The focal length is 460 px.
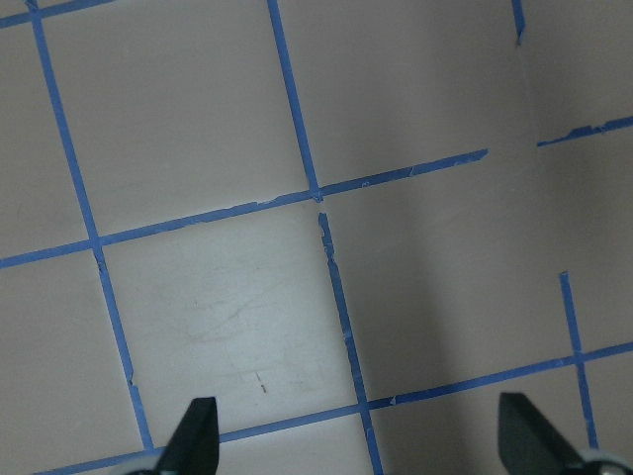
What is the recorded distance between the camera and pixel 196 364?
0.501m

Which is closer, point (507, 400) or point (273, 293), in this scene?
point (507, 400)

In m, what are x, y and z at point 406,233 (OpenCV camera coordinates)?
(0.094, -0.007, 0.491)

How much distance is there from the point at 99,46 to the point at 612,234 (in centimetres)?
57.7

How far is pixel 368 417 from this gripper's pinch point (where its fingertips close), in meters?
0.376

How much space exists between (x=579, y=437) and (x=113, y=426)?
0.519 meters

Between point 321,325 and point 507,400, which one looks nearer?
point 507,400

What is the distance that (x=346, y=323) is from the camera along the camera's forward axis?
498 millimetres

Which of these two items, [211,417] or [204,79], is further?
[204,79]

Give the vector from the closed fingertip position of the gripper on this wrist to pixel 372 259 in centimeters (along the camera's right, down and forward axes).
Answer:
(4.5, -3.6, 33.3)

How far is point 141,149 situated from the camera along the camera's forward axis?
48.1 centimetres

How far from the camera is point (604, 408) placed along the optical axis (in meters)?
0.509

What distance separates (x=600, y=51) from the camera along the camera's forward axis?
47.7 centimetres

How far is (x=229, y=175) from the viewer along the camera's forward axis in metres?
0.484

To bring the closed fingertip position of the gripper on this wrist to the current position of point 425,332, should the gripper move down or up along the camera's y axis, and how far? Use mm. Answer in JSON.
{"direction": "down", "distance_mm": 45}

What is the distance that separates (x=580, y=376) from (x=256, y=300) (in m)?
0.367

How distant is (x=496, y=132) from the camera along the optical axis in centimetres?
48.3

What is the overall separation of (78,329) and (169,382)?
0.114 metres

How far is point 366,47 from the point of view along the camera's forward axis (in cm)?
47.5

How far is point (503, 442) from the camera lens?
0.465 feet

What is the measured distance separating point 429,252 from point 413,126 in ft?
0.444

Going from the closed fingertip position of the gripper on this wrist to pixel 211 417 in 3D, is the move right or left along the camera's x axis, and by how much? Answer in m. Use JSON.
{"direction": "left", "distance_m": 0.045}

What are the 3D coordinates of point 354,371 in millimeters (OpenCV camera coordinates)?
(39, 145, 503)

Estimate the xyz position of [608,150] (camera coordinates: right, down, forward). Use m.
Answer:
(0.308, -0.094, 0.486)

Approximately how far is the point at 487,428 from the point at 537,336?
4.60 inches
